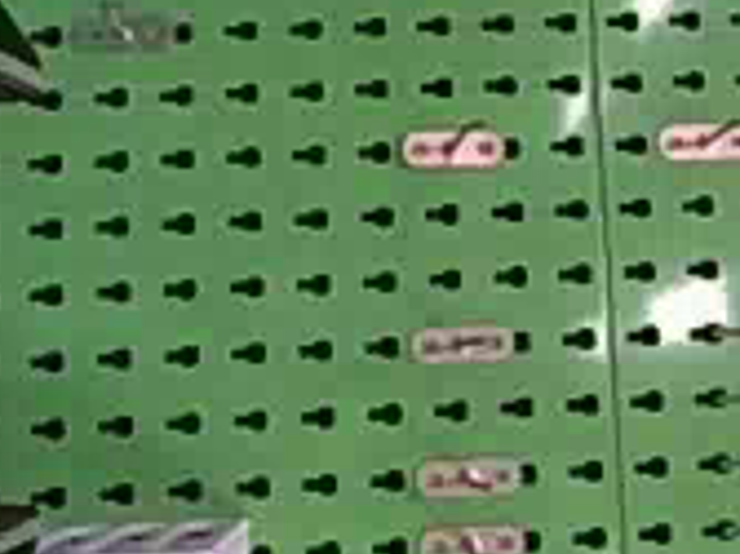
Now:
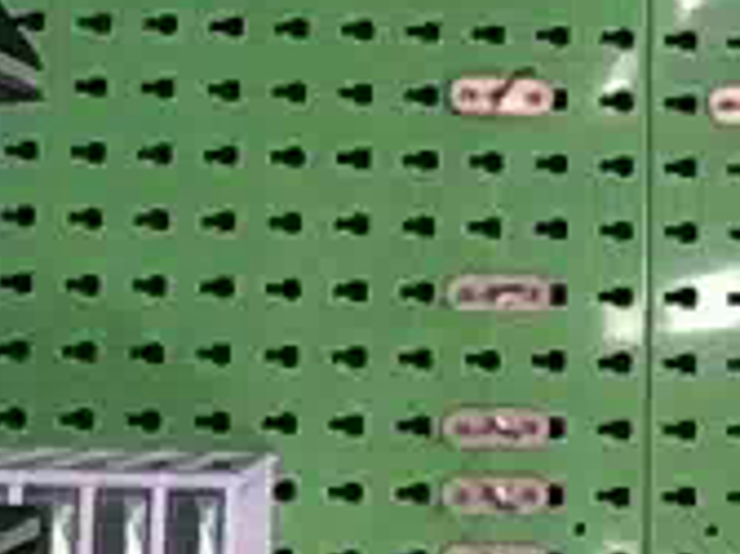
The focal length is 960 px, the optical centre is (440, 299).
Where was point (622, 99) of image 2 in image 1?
[573, 144]
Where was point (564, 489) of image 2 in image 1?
[541, 535]
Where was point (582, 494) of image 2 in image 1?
[559, 538]
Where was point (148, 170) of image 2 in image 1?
[106, 244]
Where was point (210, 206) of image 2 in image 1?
[172, 274]
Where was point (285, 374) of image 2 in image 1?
[255, 438]
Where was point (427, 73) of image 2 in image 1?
[378, 130]
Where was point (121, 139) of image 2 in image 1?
[78, 214]
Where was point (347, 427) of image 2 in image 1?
[321, 488]
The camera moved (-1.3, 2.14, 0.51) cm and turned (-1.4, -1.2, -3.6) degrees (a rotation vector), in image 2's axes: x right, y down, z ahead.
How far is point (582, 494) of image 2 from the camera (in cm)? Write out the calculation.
Match in image 1: (559, 538)
Lens distortion: small
Corrected for the turn = (559, 538) rotated by (1.4, 1.2, 3.6) degrees = (564, 521)
Shift in y = 521 - 494 = 27 px
Pixels from centre = 521 - 299 = 222 px
Depth = (focal length × move down - pixels from centre × move ahead) / shift = (960 × 2.14 - 222 × 0.51) / 27 = (2054.4 - 113.22) / 27 = 1941.18 / 27 = 71.9 cm
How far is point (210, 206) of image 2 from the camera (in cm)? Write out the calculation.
Match in image 1: (172, 274)
Lens distortion: small
Corrected for the turn = (172, 274) rotated by (1.4, 1.2, 3.6) degrees = (196, 235)
Shift in y = 235 - 206 = 29 px
Pixels from centre = 235 - 299 = -64 px
Depth = (focal length × move down - pixels from centre × move ahead) / shift = (960 × 2.14 - (-64) × 0.51) / 29 = (2054.4 - (-32.64)) / 29 = 2087.04 / 29 = 72.0 cm
